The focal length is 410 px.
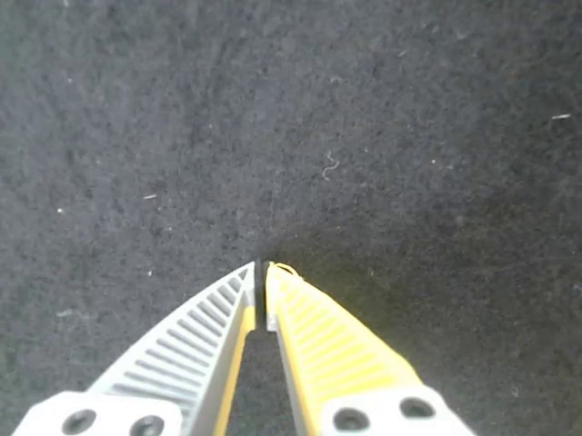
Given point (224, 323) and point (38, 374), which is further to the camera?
point (38, 374)

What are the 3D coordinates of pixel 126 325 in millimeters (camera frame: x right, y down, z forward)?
(-49, 36, 132)

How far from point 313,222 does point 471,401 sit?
8.2cm

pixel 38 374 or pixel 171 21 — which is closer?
pixel 171 21

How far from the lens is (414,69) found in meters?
0.108

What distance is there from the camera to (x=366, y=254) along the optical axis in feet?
0.404

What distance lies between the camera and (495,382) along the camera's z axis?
0.135 m

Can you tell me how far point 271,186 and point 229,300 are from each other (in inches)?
1.32

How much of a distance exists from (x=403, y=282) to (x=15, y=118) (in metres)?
0.120

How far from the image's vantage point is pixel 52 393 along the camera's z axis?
14.0 centimetres

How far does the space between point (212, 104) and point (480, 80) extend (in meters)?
0.071

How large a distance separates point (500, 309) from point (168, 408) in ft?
0.339

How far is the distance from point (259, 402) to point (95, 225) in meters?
0.078

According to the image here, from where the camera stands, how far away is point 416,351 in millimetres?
132

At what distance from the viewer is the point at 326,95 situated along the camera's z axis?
11.0 cm

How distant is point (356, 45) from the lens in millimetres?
107

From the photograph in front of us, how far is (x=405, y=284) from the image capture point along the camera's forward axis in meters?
0.126

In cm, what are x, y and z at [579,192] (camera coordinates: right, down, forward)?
(8.4, -0.6, 11.6)

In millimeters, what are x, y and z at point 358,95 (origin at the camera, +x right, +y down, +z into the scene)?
(21, -31, 110)

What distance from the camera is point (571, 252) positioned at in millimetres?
121

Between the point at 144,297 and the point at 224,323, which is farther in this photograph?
the point at 144,297
